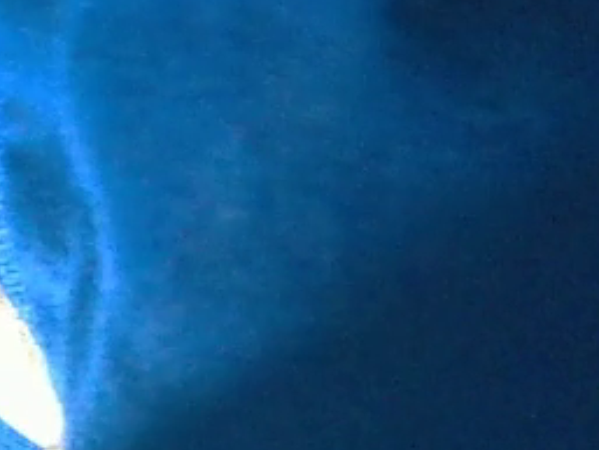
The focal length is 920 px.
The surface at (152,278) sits 63 mm from the camera.
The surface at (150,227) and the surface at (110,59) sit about 13 mm from each other.
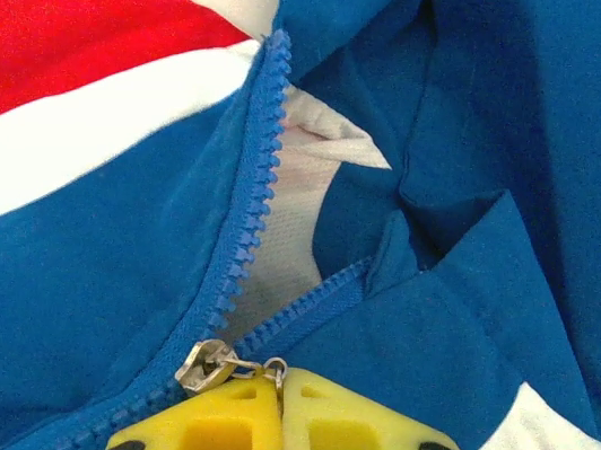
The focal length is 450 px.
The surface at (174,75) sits 154 mm from the camera.
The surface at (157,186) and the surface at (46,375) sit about 66 mm from each other.
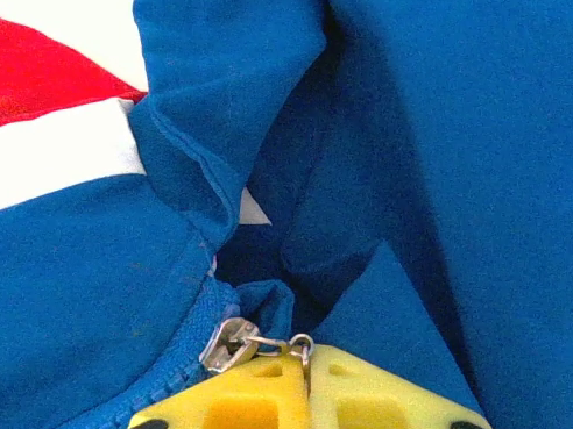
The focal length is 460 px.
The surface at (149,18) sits 120 mm from the camera.
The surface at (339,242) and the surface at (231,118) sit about 49 mm from each other.
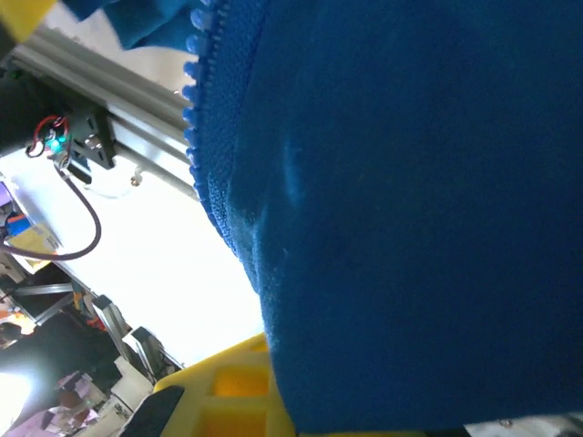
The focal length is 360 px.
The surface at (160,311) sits 564 mm from the camera.
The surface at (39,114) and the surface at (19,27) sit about 236 mm from each other.
